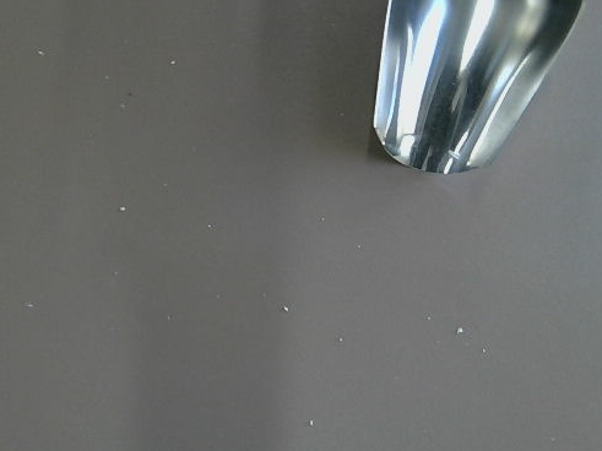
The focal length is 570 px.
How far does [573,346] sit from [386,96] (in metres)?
0.180

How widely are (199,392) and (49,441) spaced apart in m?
0.101

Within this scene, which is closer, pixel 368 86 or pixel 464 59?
pixel 464 59

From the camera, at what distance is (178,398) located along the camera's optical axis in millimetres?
349

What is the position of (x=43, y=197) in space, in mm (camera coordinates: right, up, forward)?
(-162, 17, 348)

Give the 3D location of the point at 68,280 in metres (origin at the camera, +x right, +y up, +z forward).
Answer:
(-0.146, -0.034, 0.349)

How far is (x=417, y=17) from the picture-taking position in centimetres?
30.9

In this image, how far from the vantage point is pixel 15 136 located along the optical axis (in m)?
0.347

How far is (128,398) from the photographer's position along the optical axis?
1.147 feet

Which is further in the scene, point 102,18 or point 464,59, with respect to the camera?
point 102,18

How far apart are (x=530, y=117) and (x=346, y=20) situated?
12.2 centimetres

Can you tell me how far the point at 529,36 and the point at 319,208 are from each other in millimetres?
148

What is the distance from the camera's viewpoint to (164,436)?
1.147 ft

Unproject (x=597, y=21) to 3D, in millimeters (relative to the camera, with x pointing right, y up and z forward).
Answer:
(171, 118, 333)

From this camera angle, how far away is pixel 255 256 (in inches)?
13.55

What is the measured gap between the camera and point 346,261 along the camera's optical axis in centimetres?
34.2

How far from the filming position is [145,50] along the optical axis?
0.343 m

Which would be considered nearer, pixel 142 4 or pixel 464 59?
pixel 464 59

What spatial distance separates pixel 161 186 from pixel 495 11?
0.216 m

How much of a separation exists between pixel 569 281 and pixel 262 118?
0.664 ft

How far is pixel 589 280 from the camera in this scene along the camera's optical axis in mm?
338
